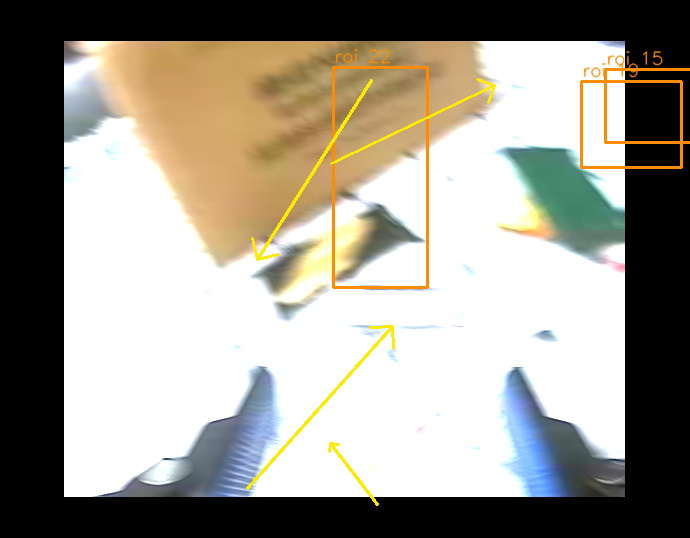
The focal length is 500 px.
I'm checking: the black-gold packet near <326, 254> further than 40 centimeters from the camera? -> No.
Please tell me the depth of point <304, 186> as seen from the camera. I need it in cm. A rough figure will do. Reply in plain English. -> It's 30 centimeters away.
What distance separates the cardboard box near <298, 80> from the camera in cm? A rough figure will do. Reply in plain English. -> Looks like 26 centimeters.
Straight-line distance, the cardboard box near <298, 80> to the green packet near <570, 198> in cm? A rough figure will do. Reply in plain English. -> Somewhere around 16 centimeters.
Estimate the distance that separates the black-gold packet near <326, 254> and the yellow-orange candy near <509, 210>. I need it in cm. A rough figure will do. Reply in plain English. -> It comes to 10 centimeters.
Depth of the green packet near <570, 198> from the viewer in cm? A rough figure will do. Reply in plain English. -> About 23 centimeters.
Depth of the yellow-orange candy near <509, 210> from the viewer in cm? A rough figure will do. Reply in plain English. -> It's about 24 centimeters away.
